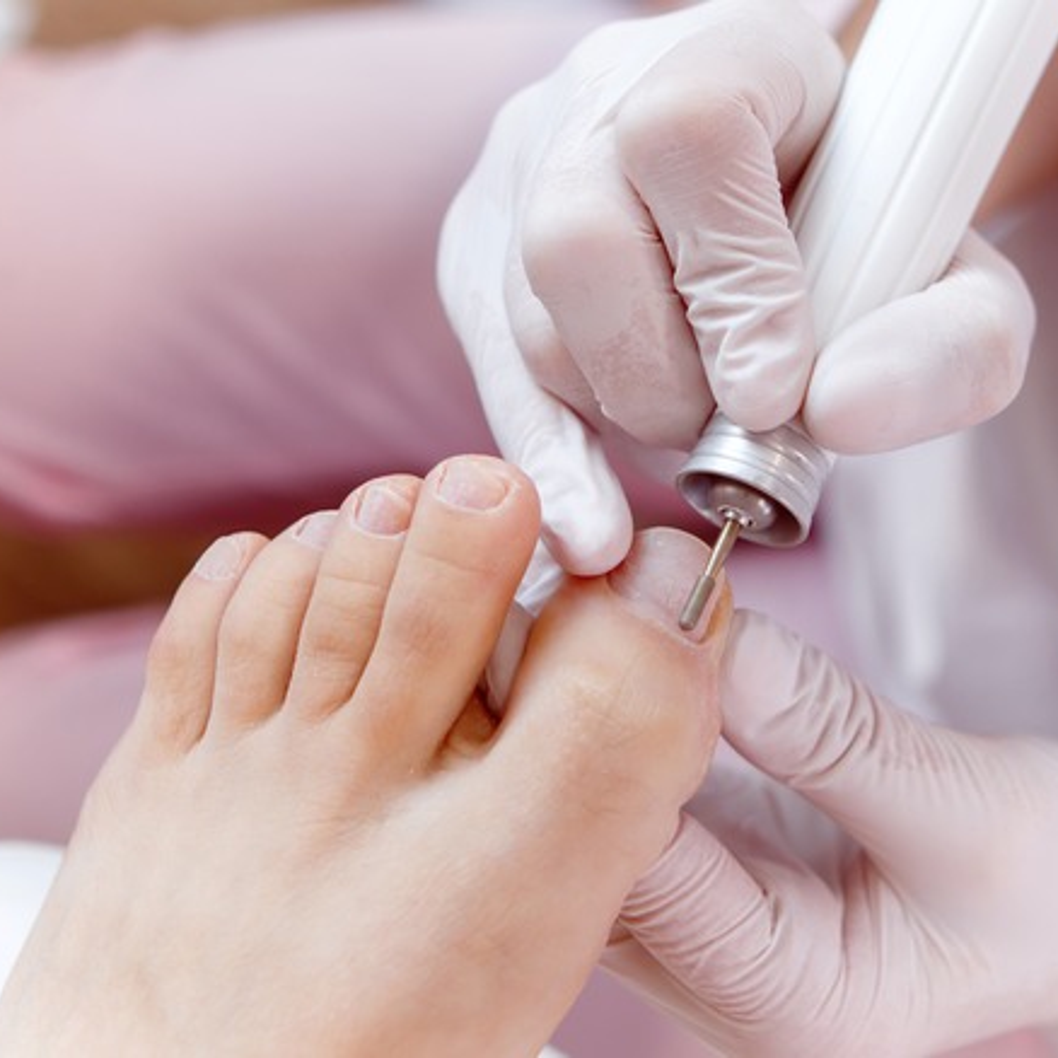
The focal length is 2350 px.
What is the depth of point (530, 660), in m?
0.374
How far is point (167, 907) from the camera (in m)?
0.374
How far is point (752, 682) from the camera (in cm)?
37.5
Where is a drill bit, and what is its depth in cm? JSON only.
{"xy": [711, 571], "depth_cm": 35.9}
